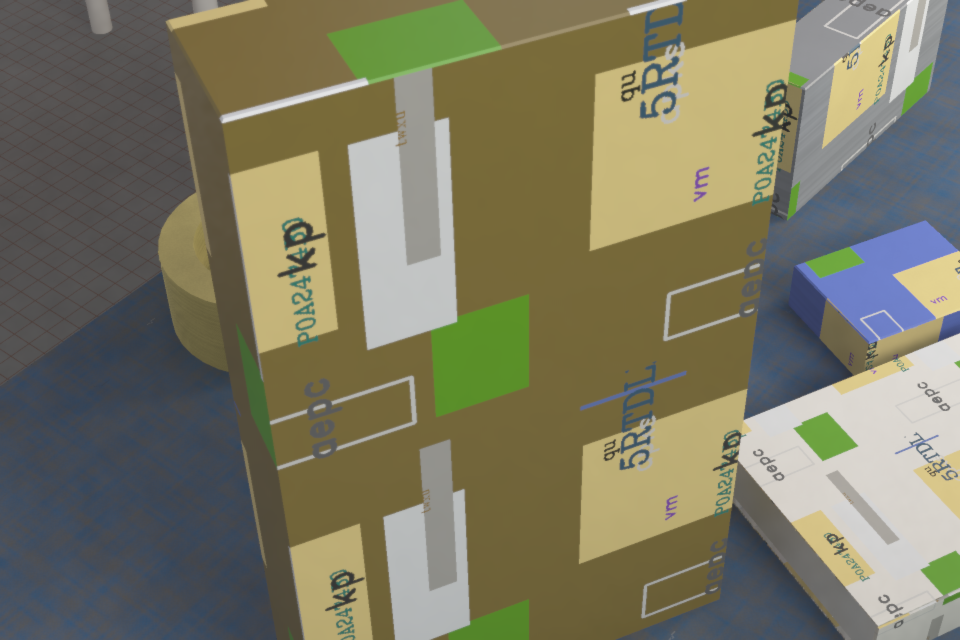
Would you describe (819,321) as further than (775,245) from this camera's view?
No

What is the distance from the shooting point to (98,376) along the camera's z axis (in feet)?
2.704

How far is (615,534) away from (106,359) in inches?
12.63

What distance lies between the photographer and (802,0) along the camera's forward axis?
1.077m

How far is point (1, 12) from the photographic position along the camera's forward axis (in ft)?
7.294

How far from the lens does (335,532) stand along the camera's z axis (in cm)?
57.1

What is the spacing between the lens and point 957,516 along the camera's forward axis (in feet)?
2.313

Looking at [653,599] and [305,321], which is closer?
[305,321]

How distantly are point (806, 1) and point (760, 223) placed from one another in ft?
1.836

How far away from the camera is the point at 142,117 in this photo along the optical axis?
203.0 centimetres

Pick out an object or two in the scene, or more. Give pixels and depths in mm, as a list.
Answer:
- box (850,86): 891 mm

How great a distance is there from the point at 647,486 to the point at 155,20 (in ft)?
5.637

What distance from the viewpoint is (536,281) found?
1.746 feet

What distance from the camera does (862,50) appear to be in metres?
0.881

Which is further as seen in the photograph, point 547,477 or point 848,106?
point 848,106

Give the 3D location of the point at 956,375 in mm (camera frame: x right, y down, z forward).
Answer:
(231, 27, 770)

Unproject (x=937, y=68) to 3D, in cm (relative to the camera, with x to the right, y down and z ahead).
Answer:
(29.2, -16.1, 101.4)

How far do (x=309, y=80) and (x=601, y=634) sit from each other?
1.073 ft
